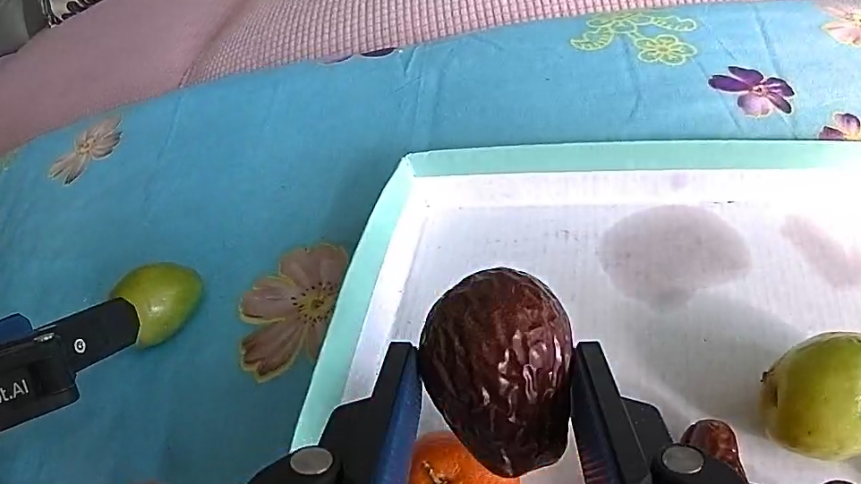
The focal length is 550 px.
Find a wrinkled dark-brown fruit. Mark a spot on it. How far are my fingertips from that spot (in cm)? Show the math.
Where the fingertips would meet: at (493, 368), depth ≈ 12.9 cm
Wrinkled dark-brown fruit: at (493, 351), depth ≈ 10.5 cm
Forward = object depth - fingertip depth = 10.5 - 12.9 = -2.4 cm
Right of the fingertips ≈ 0.0 cm
Down from the fingertips ≈ -1.0 cm
Straight-line distance = sqrt(forward^2 + right^2 + down^2) = sqrt((-2.4)^2 + 0.0^2 + (-1.0)^2) = 2.6 cm
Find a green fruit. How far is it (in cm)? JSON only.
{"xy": [831, 399], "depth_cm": 12.3}
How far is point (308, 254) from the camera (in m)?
0.250
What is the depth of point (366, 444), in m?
0.083
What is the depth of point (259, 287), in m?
0.242
